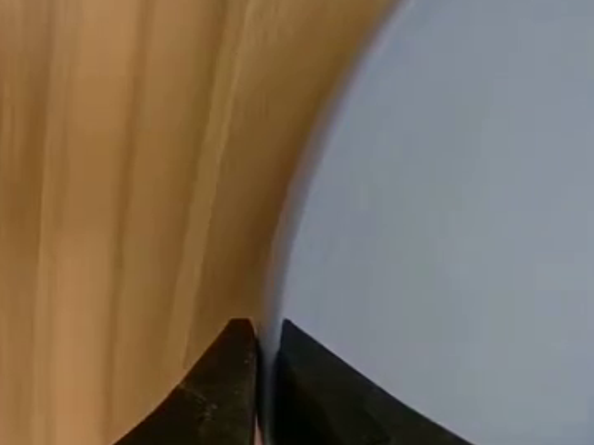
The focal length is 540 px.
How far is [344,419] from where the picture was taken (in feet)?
0.22

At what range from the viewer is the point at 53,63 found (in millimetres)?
126

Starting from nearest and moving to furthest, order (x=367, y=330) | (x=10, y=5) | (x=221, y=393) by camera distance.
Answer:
(x=221, y=393)
(x=10, y=5)
(x=367, y=330)

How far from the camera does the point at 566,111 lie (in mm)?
161

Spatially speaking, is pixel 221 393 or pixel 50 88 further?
pixel 50 88

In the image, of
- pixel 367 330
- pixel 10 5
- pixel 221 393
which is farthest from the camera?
pixel 367 330

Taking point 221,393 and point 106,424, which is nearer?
point 221,393

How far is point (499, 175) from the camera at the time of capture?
0.514 ft

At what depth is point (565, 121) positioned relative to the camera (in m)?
0.16

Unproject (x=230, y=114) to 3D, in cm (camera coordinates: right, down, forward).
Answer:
(-1.9, -3.0, 14.7)

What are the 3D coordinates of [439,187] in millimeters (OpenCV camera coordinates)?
(37, -9, 149)

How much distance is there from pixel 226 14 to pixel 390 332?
0.10 m

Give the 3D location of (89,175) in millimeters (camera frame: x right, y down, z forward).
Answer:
(-55, -13, 136)

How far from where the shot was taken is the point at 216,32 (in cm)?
14.1

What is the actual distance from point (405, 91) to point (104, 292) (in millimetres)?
97

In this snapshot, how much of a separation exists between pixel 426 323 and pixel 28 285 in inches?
4.35

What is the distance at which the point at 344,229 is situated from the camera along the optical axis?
139 millimetres

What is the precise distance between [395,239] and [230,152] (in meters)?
0.05

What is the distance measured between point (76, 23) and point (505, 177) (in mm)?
120

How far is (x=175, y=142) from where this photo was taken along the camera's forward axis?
0.15 metres

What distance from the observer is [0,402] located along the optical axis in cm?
13.9

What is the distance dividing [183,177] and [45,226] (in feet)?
0.13

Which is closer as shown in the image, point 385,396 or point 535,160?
point 385,396
